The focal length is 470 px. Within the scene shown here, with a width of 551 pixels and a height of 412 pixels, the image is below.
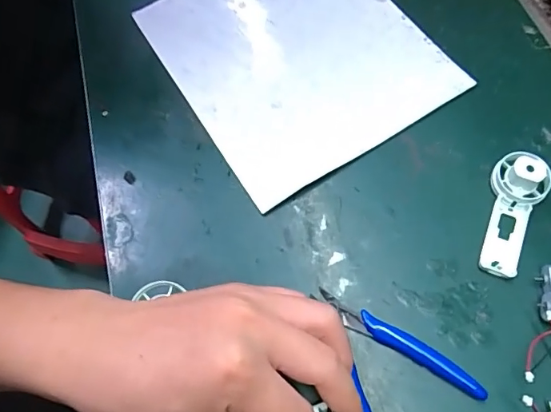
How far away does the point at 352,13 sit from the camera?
1.346ft

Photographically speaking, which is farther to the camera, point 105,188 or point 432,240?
point 105,188

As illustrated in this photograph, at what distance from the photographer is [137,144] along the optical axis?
388 millimetres

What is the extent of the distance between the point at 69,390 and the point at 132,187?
0.166 metres

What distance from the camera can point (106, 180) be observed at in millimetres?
376

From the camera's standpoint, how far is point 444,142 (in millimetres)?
358

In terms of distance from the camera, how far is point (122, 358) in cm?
24.0

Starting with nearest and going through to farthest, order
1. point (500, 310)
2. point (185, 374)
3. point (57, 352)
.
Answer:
point (185, 374) < point (57, 352) < point (500, 310)

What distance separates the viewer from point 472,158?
35.1 centimetres

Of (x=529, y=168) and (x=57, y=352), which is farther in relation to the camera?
(x=529, y=168)

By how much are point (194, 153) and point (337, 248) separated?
137 millimetres

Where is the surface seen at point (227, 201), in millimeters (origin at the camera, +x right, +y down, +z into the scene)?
(-36, -4, 362)

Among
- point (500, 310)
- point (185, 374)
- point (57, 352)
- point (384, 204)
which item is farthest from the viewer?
point (384, 204)

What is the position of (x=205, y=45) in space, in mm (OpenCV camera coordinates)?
(-63, -147, 427)

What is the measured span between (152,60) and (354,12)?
0.187m

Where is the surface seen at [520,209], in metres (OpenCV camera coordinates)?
(0.178, 0.003, 0.324)

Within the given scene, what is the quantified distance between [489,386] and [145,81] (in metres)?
0.356

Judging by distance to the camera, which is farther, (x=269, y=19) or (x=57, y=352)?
(x=269, y=19)

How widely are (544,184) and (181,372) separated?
0.889 ft

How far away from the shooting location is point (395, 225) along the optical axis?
0.341 m

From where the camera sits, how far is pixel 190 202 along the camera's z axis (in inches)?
14.37

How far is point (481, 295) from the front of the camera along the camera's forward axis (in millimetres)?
310

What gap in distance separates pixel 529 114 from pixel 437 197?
107mm
